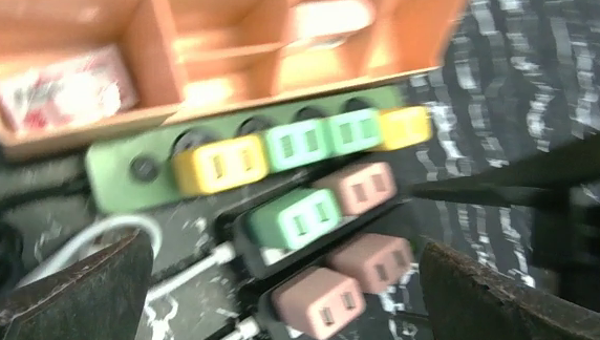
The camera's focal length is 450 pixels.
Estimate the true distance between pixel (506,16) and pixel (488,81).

0.087 meters

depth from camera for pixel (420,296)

0.418 meters

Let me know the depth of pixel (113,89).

0.276 meters

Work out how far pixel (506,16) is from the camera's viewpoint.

0.519 meters

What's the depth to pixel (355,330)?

0.376 meters

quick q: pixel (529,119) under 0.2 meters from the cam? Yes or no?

no

